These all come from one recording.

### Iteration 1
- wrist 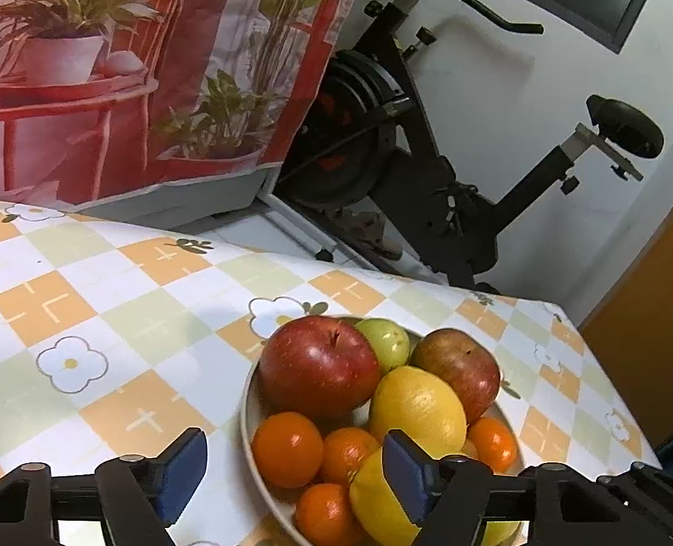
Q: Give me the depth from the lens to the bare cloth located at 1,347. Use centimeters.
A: 20.8 cm
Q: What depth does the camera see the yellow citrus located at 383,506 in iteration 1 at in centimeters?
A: 17.3 cm
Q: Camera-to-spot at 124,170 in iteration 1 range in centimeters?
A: 82.1 cm

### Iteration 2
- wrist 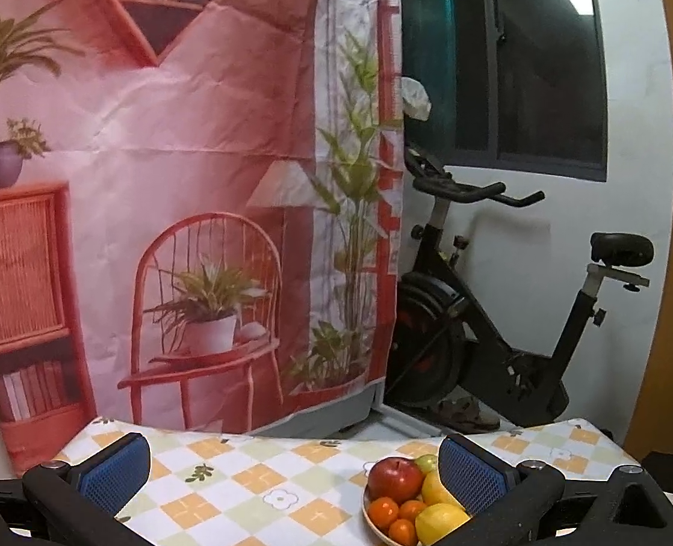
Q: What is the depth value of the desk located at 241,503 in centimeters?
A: 49.3 cm

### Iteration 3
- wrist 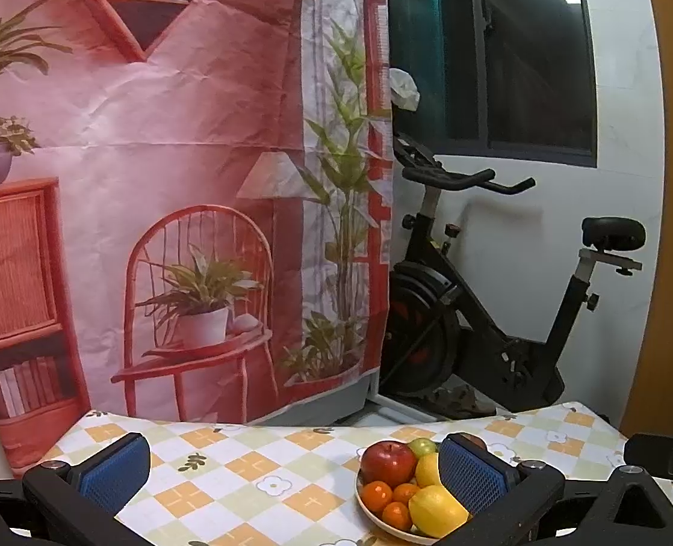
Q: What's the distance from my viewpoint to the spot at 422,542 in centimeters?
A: 39.6 cm
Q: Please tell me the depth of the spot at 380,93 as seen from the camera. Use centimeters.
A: 138.0 cm
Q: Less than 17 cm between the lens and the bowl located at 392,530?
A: no
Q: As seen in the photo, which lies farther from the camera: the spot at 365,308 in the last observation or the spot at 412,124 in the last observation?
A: the spot at 412,124 in the last observation
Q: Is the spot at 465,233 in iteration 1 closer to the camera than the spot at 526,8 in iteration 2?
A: yes
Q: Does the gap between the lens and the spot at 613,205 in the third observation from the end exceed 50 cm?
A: yes
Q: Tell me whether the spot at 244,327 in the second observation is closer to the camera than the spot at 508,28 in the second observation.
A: yes
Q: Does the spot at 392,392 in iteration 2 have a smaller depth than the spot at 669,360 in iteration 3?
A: no
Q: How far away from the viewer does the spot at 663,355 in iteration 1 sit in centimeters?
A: 67.5 cm
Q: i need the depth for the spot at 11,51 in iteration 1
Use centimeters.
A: 47.2 cm
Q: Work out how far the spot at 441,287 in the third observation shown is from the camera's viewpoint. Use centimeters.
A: 150.4 cm
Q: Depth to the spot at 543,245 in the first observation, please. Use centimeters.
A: 131.9 cm
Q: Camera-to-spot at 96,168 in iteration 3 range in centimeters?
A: 77.6 cm
